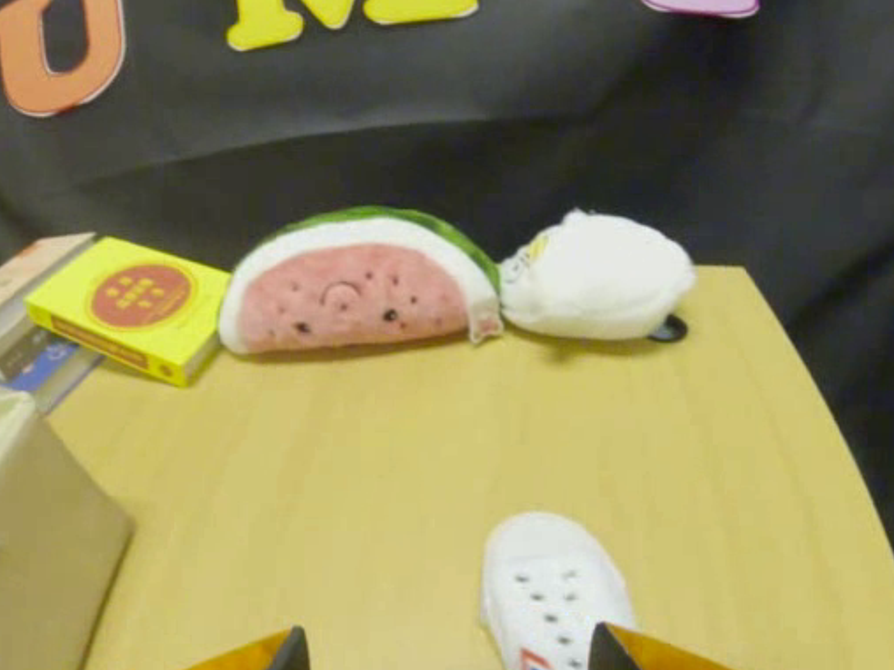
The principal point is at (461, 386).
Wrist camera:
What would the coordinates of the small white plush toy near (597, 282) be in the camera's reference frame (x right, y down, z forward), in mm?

(128, -114, 515)

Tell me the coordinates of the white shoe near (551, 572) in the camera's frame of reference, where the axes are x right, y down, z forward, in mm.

(51, 120, 305)

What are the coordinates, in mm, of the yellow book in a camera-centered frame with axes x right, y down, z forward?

(-403, -123, 597)

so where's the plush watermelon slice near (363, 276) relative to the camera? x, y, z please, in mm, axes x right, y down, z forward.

(-97, -127, 549)

